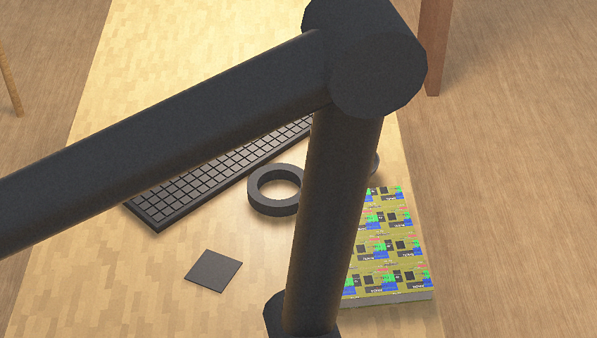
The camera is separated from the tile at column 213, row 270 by 3.7 ft.
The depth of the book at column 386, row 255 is 3.7 ft.
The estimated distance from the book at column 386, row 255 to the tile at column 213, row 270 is 0.9 ft.
